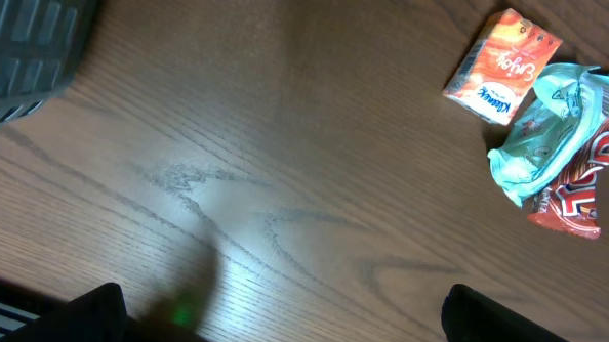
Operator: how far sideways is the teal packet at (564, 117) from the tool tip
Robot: right by 22.4 centimetres
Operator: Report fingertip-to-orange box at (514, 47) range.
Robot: ~27.4 centimetres
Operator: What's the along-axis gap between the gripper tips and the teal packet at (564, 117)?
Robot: ~18.8 centimetres
